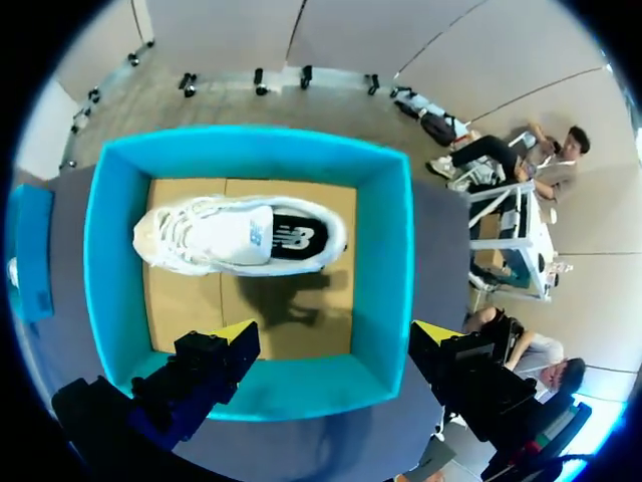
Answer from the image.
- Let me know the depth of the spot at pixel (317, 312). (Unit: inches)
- I'd estimate 12.6 inches.
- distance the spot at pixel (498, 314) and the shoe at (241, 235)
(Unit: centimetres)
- 130.8 centimetres
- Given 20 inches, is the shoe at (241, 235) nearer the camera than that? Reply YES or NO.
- YES
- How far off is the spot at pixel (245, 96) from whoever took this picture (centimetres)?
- Somewhere near 98.3 centimetres.
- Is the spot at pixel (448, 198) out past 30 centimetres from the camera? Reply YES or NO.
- YES
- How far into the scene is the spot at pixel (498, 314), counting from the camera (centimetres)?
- It's 90.0 centimetres away.
